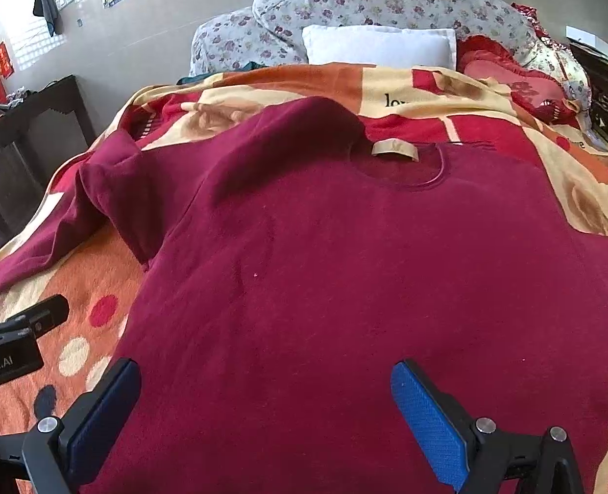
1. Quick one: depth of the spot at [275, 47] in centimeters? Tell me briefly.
The depth is 73.0 centimeters.
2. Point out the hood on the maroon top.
The maroon top has no hood; it has a round neckline.
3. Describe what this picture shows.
A maroon long-sleeved top is spread out on a colourful blanket, with a white pillow and floral fabric behind it and gripper jaws in the foreground.
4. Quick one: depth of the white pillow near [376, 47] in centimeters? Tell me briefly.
About 60.9 centimeters from the camera.
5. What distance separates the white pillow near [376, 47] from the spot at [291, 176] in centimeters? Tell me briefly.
Somewhere around 60.2 centimeters.
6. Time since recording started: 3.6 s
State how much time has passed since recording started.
3.6 seconds
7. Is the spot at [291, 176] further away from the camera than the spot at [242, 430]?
Yes
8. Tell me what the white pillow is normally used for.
Resting the head on
